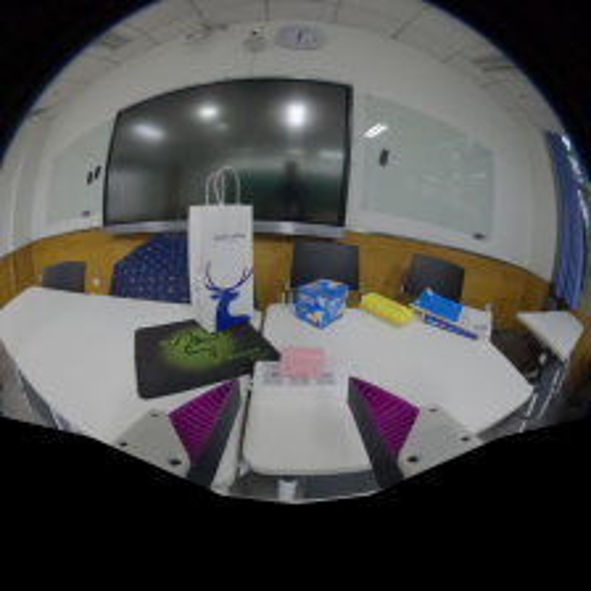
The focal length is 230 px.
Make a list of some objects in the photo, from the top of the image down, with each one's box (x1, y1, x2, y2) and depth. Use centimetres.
1. large black screen: [103, 79, 351, 227], 121.8 cm
2. glass whiteboard: [361, 95, 493, 240], 136.8 cm
3. white paper bag: [187, 166, 253, 332], 46.1 cm
4. blue curtain: [111, 235, 190, 303], 100.0 cm
5. black chair: [285, 243, 361, 301], 138.9 cm
6. black chair: [398, 253, 464, 303], 133.3 cm
7. blue cardboard box: [296, 280, 348, 327], 56.6 cm
8. yellow box: [359, 293, 412, 327], 66.0 cm
9. black green mouse pad: [135, 319, 280, 398], 39.8 cm
10. pink block: [280, 346, 325, 377], 33.7 cm

